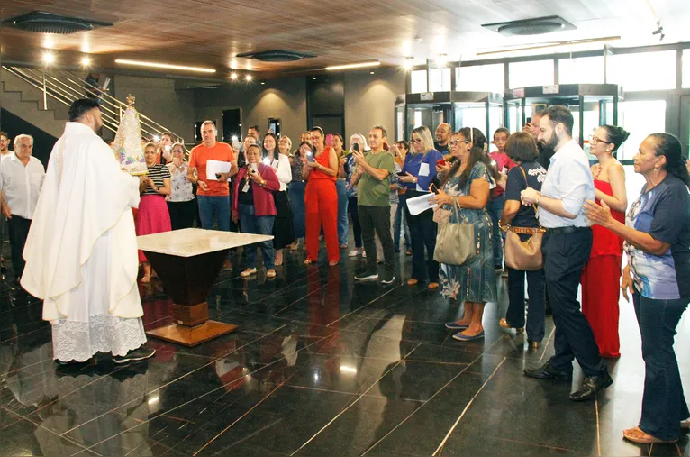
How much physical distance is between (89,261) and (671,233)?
3.38m

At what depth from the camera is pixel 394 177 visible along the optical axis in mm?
7336

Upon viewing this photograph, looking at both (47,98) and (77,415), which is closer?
(77,415)

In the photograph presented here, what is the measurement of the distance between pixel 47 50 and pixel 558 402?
9.82 meters

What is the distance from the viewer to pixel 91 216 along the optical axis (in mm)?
3889

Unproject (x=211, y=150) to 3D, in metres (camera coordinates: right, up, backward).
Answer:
(-1.49, 0.87, -6.74)

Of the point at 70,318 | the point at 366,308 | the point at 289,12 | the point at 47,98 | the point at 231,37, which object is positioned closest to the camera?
the point at 70,318

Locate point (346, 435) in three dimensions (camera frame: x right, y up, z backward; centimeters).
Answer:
(1, -103, -301)

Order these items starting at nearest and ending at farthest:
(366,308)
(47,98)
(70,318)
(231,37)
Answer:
(70,318), (366,308), (231,37), (47,98)

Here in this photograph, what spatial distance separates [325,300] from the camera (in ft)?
18.8

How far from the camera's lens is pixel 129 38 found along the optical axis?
353 inches

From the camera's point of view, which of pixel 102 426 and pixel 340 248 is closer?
pixel 102 426

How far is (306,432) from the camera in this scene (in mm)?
3062

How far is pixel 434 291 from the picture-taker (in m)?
5.98

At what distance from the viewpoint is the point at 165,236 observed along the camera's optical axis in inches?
196

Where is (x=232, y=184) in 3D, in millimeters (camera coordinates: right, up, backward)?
(-1465, 577, -7918)

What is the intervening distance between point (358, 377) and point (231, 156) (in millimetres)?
3687

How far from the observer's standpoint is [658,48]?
11.3 m

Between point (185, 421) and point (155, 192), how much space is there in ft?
11.8

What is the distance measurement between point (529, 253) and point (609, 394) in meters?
1.01

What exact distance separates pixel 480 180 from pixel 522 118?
6.72 metres

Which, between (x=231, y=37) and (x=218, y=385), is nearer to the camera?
(x=218, y=385)

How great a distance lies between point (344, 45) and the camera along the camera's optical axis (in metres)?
10.2
